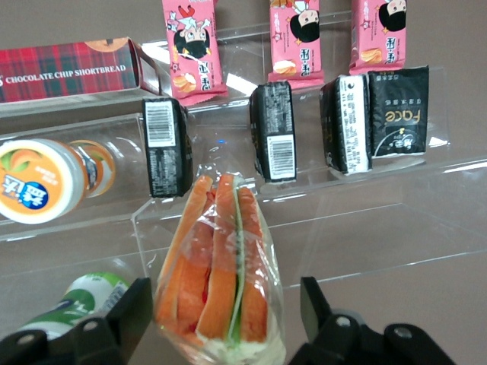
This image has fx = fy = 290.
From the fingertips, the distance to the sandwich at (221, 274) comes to 2 cm.
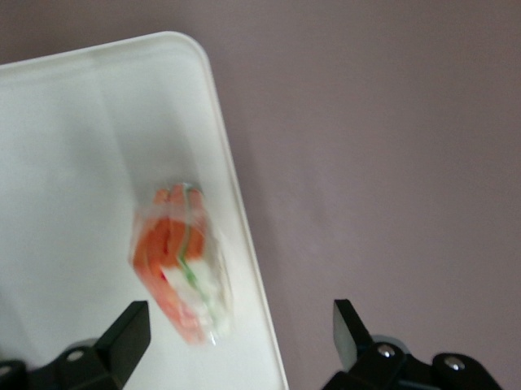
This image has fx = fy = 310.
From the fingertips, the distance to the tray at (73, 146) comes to 22 cm.
